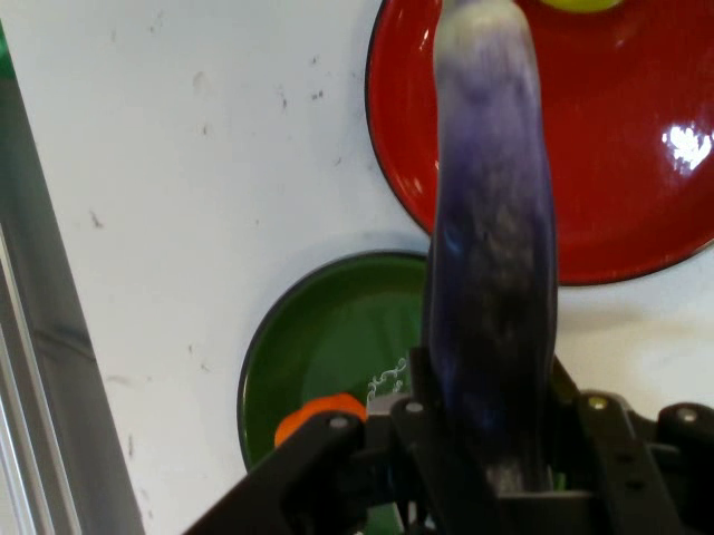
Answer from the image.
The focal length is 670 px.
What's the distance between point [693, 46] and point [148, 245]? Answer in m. about 0.400m
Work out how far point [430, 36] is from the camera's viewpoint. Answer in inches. about 17.1in
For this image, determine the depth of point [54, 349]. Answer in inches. about 29.7in
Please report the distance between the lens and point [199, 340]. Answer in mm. about 519mm
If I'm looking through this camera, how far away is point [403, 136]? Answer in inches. about 16.9in
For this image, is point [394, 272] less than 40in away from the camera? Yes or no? yes
